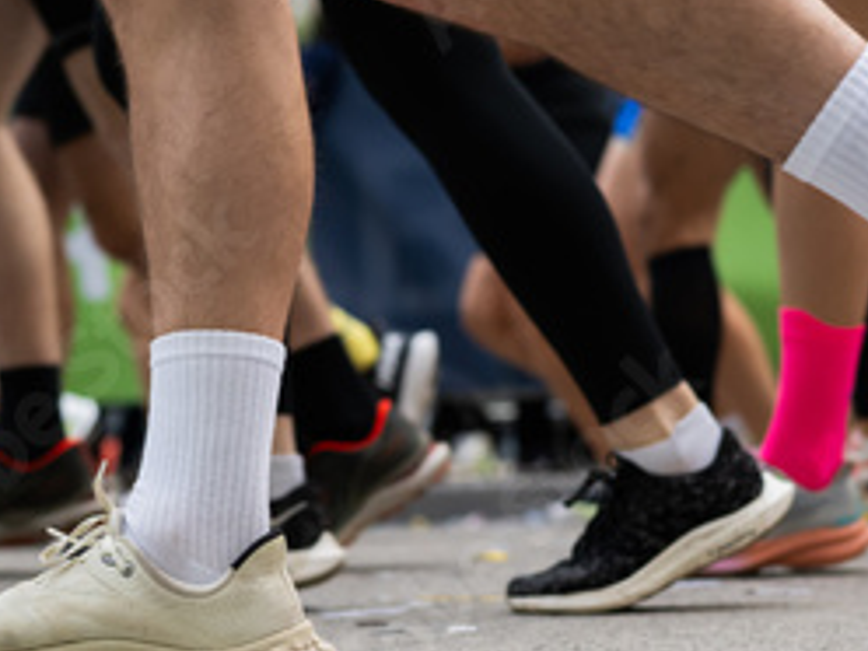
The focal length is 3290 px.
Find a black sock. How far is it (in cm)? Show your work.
Position in the image: (691, 313)
Edges: (680, 250), (705, 400)
Span in pixels = √((705 − 680)² + (400 − 250)²) = 152 px
Real span ≈ 16.1 cm
Distance = focal length × real span ÷ span in pixels = 3290 × 16.1 ÷ 152 = 348.5 cm
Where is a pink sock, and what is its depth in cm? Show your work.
Position in the image: (813, 400)
Edges: (803, 484), (817, 320)
Span in pixels = √((817 − 803)² + (484 − 320)²) = 165 px
Real span ≈ 15.4 cm
Distance = focal length × real span ÷ span in pixels = 3290 × 15.4 ÷ 165 = 307.1 cm
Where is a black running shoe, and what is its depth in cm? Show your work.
Position in the image: (656, 533)
Edges: (509, 603), (778, 477)
Span in pixels = √((778 − 509)² + (603 − 477)²) = 297 px
Real span ≈ 23.8 cm
Distance = focal length × real span ÷ span in pixels = 3290 × 23.8 ÷ 297 = 263.6 cm
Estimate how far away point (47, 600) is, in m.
2.10
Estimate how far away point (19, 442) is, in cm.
354.0
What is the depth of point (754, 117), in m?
1.97
